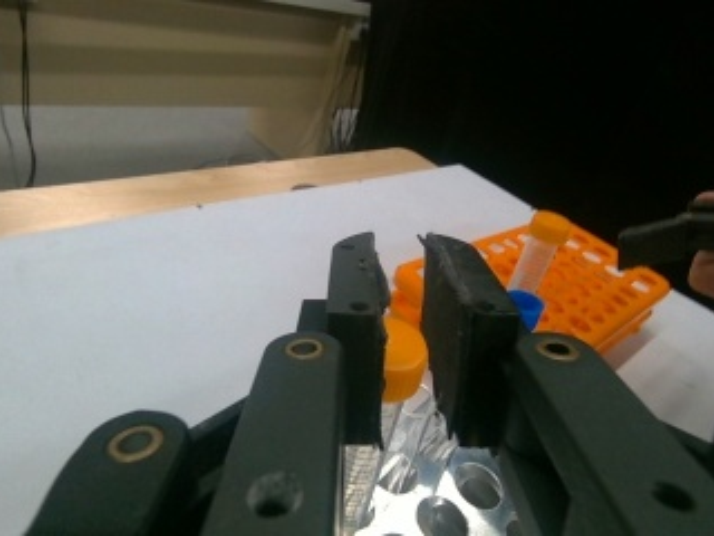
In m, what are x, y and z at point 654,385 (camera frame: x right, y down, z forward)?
(0.233, 0.092, 0.381)

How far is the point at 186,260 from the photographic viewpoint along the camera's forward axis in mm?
365

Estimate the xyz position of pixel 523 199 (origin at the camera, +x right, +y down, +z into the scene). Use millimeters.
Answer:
(445, -183, 1303)

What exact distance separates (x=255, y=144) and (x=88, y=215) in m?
1.88

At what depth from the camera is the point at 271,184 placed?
0.54 metres

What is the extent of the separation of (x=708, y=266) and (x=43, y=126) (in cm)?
219.5

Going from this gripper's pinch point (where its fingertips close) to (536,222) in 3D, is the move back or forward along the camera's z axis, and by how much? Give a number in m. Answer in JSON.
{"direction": "forward", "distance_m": 0.153}

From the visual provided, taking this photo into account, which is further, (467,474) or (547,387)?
(467,474)

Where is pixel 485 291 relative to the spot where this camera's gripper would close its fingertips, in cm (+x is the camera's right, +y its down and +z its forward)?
(1.4, -0.2, -2.6)

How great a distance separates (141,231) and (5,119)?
125.1 centimetres

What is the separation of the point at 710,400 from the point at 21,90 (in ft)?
5.17

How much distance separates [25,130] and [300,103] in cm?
89.3

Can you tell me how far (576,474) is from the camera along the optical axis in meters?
0.06

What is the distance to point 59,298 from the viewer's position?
0.993 ft

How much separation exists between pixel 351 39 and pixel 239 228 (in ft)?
4.97

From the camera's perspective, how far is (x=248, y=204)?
45.8 centimetres

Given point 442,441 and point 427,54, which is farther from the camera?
point 427,54

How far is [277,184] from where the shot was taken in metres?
0.55

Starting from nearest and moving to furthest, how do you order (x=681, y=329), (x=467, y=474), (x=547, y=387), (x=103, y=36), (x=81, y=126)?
(x=547, y=387) → (x=467, y=474) → (x=681, y=329) → (x=103, y=36) → (x=81, y=126)

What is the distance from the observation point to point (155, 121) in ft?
7.02

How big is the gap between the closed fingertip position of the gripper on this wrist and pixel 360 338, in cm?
3.3

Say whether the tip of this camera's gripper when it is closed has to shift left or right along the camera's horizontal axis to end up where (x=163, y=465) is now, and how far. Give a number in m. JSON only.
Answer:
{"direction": "left", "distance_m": 0.030}

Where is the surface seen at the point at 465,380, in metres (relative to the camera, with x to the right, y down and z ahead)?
(0.019, 0.019, 0.084)

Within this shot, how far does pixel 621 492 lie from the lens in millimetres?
49

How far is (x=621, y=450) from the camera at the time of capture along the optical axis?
0.05m

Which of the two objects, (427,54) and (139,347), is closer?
(139,347)

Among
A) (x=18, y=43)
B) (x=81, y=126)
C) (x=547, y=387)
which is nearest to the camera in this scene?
(x=547, y=387)
